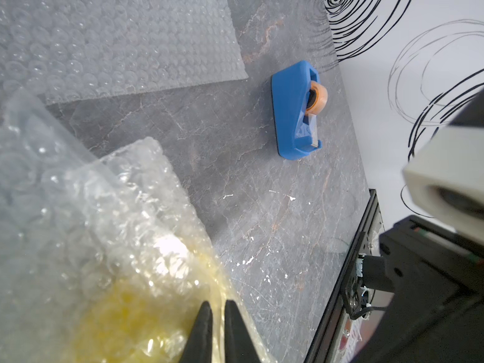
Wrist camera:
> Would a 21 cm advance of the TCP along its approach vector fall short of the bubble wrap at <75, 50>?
No
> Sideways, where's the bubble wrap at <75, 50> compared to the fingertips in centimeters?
10 cm to the left
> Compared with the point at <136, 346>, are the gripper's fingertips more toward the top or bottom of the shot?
Top
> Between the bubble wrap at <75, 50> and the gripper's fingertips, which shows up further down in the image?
The gripper's fingertips
